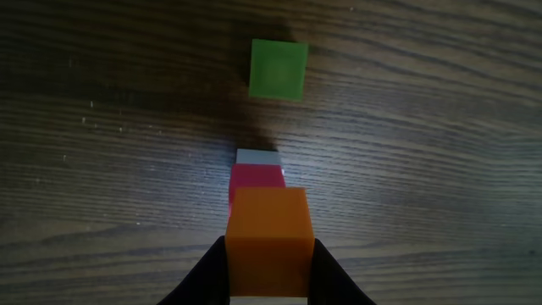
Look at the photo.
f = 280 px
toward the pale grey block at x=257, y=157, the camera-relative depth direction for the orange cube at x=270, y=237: farther
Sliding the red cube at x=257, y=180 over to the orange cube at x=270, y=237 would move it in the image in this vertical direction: down.
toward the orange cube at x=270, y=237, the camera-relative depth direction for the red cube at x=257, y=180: closer
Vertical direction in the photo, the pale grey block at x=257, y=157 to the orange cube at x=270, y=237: down.
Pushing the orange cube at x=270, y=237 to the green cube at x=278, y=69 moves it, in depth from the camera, farther
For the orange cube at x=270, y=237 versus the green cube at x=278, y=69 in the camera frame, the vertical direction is down.
